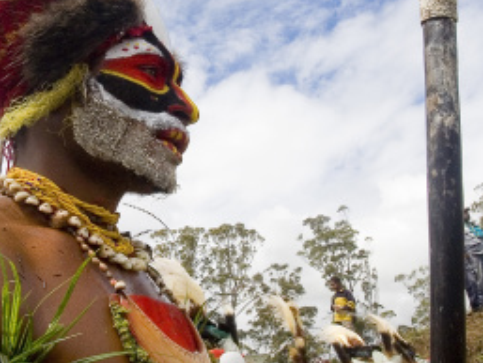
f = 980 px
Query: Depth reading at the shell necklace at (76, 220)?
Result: Approx. 857mm.
